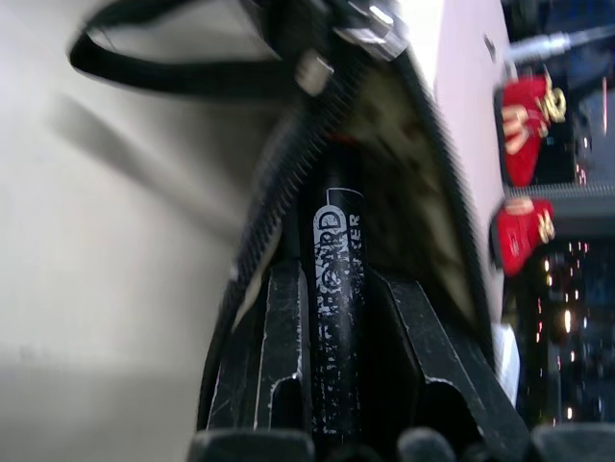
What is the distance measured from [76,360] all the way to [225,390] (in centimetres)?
6.8

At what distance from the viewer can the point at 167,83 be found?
0.338 ft

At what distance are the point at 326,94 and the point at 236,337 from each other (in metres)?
0.04

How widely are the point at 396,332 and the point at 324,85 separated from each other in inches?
1.76

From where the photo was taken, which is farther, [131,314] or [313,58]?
[131,314]

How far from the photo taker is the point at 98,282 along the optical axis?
109 mm

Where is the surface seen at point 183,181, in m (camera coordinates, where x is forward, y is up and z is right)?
(0.134, 0.018, -0.043)

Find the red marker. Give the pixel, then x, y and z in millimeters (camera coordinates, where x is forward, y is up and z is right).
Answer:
(337, 288), at (80, -12, 7)

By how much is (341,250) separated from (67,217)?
7.7cm

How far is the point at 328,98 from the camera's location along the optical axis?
67mm

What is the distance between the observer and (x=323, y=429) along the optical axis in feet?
0.23

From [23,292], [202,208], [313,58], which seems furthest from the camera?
[202,208]

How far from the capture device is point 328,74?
0.07 metres

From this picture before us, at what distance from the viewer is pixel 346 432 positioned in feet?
0.23

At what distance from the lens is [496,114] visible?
0.56m

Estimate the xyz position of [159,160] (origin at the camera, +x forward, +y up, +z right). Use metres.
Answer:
(0.127, 0.024, -0.049)

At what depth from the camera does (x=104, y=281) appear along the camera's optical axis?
4.35 inches

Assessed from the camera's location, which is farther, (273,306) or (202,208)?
(202,208)
